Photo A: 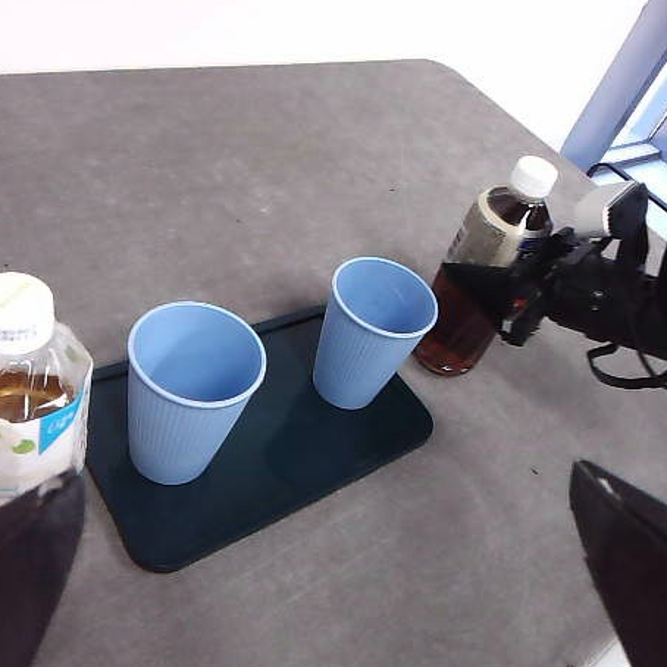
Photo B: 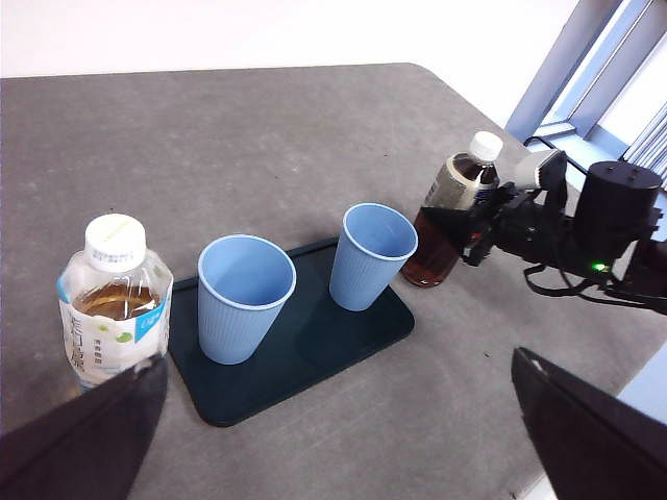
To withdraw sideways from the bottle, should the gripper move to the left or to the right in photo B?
Right
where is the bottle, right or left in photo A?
Left
